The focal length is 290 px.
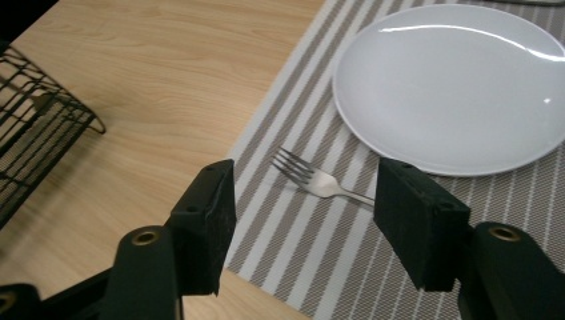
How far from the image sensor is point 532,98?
0.252 m

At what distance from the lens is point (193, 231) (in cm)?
7.1

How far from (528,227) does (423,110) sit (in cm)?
12.3

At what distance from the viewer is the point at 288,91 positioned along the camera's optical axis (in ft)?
1.041

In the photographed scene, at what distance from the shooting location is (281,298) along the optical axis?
0.222m

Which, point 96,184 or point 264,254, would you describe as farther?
point 96,184

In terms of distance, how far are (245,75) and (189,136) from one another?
98 mm

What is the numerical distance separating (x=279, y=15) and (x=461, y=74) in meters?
0.232

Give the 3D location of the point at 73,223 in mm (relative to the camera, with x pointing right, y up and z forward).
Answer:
(-212, -65, 292)

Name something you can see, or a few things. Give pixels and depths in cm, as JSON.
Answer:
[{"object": "fork", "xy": [313, 176], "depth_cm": 26.2}, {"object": "striped placemat", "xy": [320, 246], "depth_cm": 23.4}, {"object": "white plate", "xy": [452, 86], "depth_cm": 27.6}]

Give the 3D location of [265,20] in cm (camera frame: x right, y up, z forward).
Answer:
(-2.2, 18.4, 38.3)

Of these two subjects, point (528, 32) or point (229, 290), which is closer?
point (229, 290)

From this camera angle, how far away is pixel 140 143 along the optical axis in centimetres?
32.6

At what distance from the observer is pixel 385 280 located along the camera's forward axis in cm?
21.3

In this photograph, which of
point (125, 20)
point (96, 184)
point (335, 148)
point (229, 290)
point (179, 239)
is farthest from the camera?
point (125, 20)

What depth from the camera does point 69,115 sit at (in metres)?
0.362

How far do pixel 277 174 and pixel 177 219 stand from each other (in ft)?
0.666

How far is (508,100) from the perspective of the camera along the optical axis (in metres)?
0.256
